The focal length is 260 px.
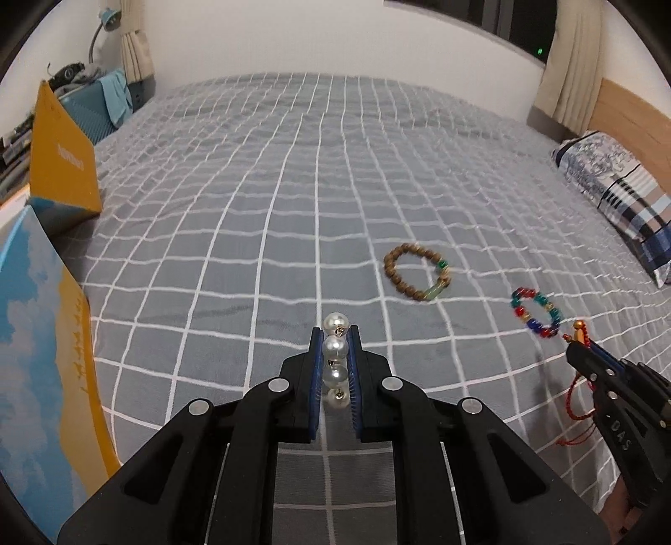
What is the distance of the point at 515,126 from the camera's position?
738mm

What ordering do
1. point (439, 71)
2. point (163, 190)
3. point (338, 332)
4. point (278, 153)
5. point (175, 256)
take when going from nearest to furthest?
1. point (338, 332)
2. point (175, 256)
3. point (163, 190)
4. point (278, 153)
5. point (439, 71)

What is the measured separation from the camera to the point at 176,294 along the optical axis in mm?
179

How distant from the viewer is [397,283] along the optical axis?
204 millimetres

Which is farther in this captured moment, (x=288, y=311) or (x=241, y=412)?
(x=288, y=311)

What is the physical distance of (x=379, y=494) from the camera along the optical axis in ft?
0.353

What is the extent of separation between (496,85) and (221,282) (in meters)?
1.272

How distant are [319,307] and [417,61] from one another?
105.9 cm

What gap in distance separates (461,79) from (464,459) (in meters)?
1.209

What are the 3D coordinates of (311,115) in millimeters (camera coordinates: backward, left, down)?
(-561, 56, -403)

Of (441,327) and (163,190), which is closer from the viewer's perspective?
(441,327)

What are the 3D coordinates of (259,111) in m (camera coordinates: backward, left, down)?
(-0.580, 0.203, -0.448)

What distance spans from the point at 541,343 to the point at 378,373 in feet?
0.677

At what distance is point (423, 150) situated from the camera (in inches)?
18.98

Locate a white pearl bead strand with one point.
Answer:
[336,348]

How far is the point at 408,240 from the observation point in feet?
0.817

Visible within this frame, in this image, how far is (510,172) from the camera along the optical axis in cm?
49.0

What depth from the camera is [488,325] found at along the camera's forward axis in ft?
0.614
